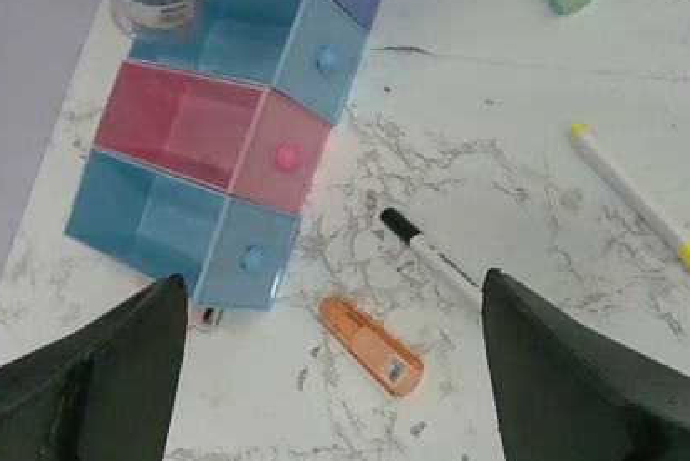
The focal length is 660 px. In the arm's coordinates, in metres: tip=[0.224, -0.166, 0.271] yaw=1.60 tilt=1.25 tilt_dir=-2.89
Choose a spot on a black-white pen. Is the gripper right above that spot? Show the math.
Black-white pen: pixel (447, 270)
Going straight down, the gripper lands at: (604, 359)
Error right in the picture ≈ -0.082 m
Error up in the picture ≈ 0.057 m
Picture right, in the arm's axes = (cos(yaw), sin(yaw)) = (cos(1.60), sin(1.60)) = (-0.029, 1.000)
Picture up, in the arm's axes = (-sin(yaw), cos(yaw)) = (-1.000, -0.029)
Move = error right × picture right + error up × picture up = -0.082 × (-0.029, 1.000) + 0.057 × (-1.000, -0.029) = (-0.055, -0.084) m
Goal = tip + move = (0.224, -0.166) + (-0.055, -0.084) = (0.169, -0.250) m
Distance to move = √((-0.055)² + (-0.084)²) = 0.100 m
Lined up (within 0.02 m)? 0.100 ≥ 0.02, so no
